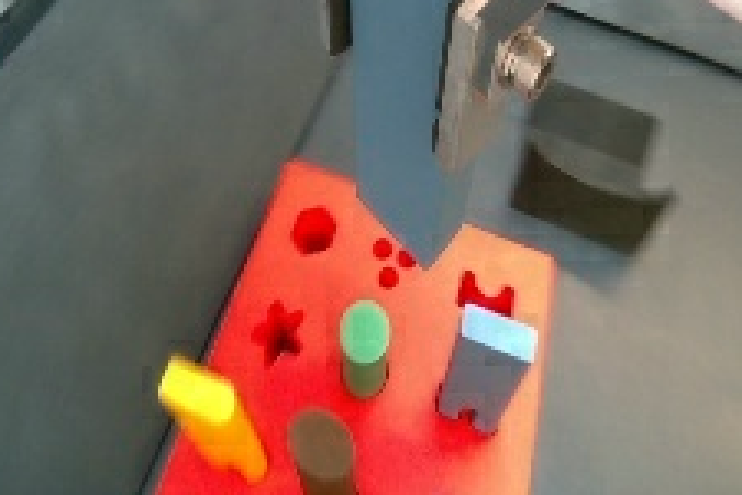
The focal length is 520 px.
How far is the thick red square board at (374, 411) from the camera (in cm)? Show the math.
True size: about 22.6 cm
Endpoints: (213, 350), (528, 469)
Size in pixels = sqrt((528 - 213)^2 + (469 - 350)^2) = 337 px
Distance = focal length * true size / size in pixels = 520 * 22.6 / 337 = 34.9 cm
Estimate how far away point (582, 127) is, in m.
0.513
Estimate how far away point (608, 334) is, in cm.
43.6
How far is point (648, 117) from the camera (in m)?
0.496
